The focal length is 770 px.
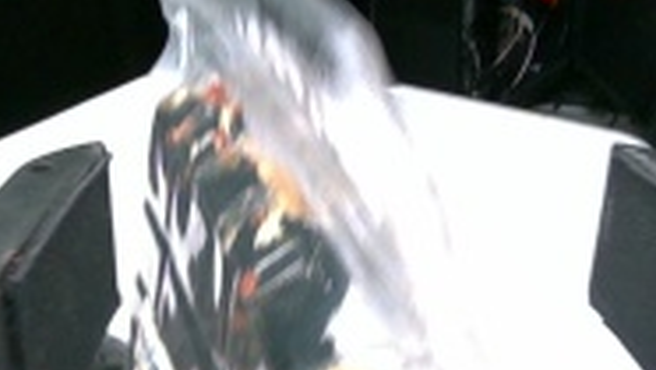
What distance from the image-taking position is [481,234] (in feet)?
1.53

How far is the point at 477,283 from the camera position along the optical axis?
424mm

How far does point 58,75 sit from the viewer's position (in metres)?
1.45

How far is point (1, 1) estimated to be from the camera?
1316 mm

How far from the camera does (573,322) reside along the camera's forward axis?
15.53 inches

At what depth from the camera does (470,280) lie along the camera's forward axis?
429mm

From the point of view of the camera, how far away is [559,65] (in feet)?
7.18

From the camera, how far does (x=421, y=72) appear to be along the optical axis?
1808 millimetres

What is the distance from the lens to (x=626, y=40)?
1801 mm

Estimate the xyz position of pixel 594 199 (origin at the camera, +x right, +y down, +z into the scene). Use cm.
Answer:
(16.9, 0.9, 49.8)
